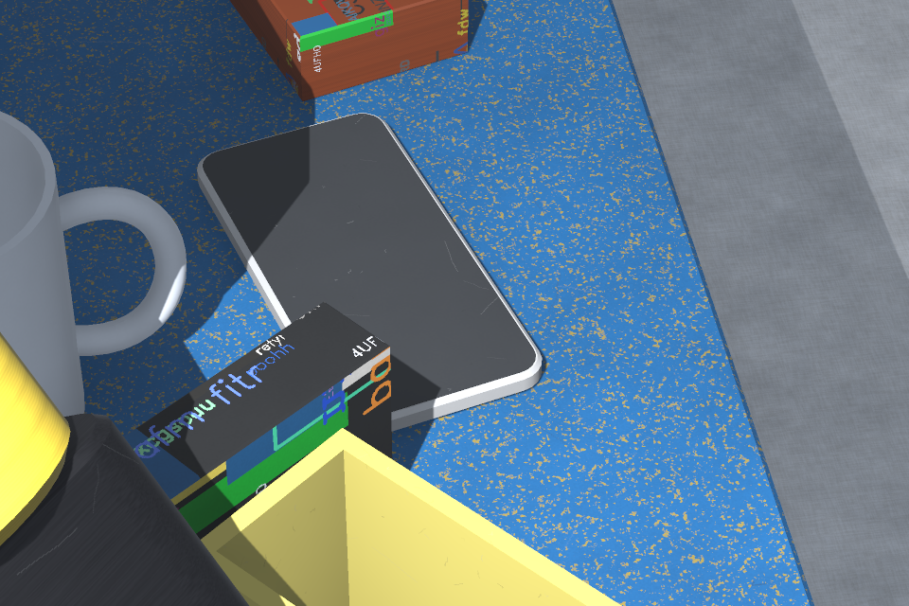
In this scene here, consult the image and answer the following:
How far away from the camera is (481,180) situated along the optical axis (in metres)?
0.936

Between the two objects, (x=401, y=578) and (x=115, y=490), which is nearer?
(x=115, y=490)

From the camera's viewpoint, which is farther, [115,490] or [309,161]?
[309,161]

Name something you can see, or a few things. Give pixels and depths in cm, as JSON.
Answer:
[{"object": "phone", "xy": [371, 259], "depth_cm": 89.2}]

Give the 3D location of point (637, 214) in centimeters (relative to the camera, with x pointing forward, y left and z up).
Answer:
(92.2, -6.3, 3.1)

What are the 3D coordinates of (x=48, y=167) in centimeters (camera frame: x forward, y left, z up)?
(79.4, 12.1, 4.1)

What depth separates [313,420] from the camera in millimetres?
764

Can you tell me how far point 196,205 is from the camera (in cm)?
92.5

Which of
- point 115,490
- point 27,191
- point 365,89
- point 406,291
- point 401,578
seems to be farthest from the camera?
point 365,89

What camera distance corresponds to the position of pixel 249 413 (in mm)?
753

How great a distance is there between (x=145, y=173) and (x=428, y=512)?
25.5 cm

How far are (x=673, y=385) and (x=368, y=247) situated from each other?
0.379ft

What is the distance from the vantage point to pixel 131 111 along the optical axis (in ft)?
3.163

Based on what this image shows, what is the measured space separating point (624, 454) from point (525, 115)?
17.2cm

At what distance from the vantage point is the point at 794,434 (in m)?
2.017

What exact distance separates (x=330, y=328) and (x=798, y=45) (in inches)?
64.88

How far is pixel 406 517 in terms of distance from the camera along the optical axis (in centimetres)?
73.7

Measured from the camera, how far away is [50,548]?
0.490m
